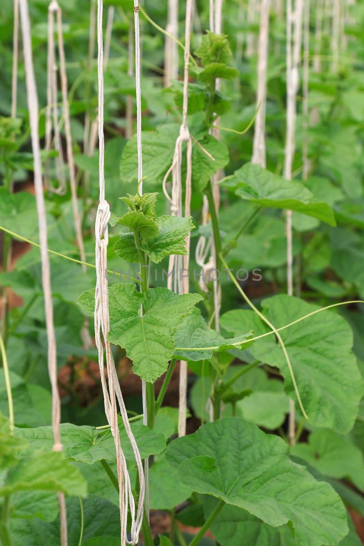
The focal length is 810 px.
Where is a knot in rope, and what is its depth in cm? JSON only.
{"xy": [102, 222], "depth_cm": 71.5}
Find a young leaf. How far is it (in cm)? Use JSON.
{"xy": [93, 442], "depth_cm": 76.3}
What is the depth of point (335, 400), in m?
0.942
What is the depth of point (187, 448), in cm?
84.0
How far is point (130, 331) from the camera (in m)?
0.727
